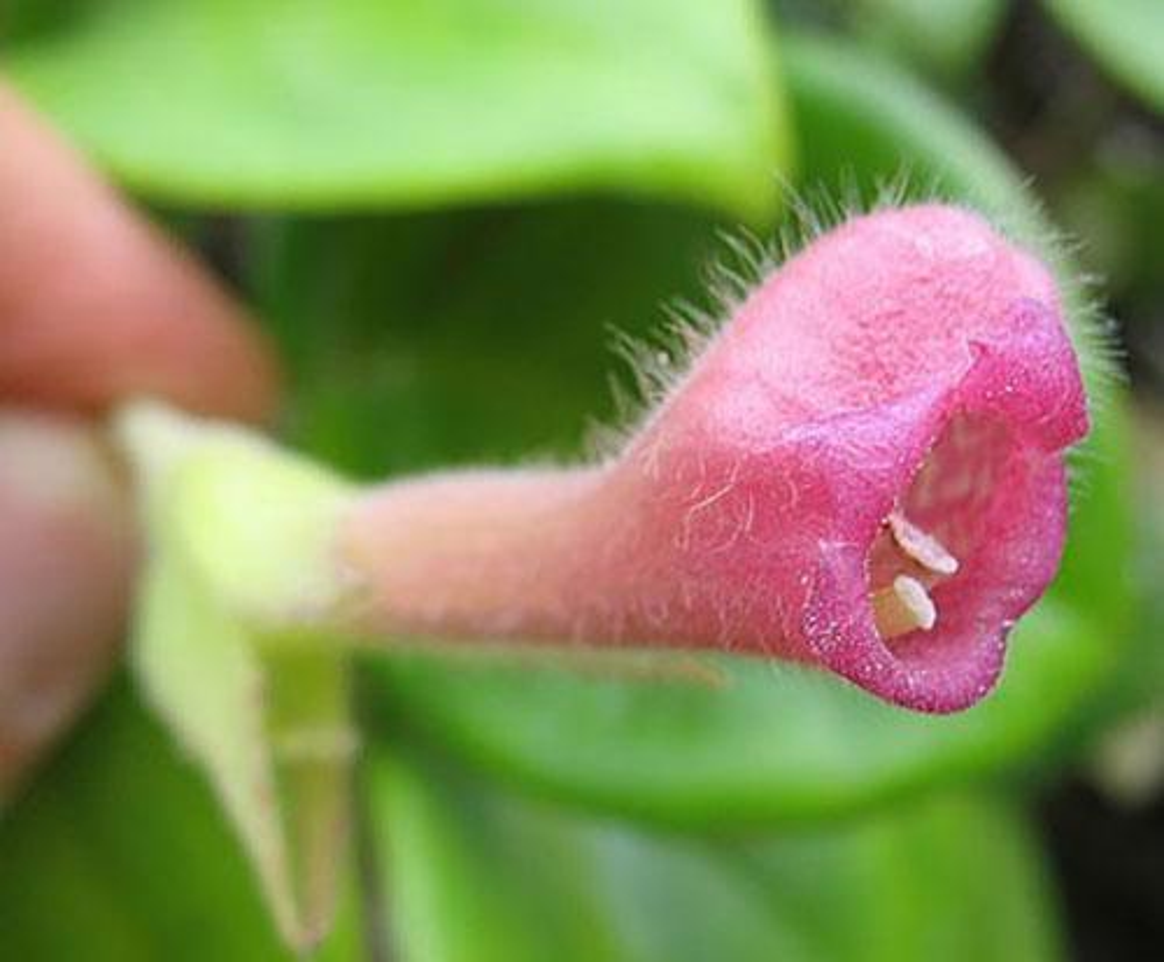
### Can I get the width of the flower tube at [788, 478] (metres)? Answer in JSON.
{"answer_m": 0.015}

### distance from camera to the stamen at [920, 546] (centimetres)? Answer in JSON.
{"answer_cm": 13.7}

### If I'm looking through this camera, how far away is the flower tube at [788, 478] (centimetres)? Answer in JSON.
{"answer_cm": 13.7}

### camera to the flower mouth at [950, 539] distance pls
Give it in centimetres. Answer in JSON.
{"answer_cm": 14.1}

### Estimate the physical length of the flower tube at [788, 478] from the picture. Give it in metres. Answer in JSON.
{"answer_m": 0.029}

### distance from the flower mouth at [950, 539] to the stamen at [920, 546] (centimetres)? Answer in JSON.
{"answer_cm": 0.4}

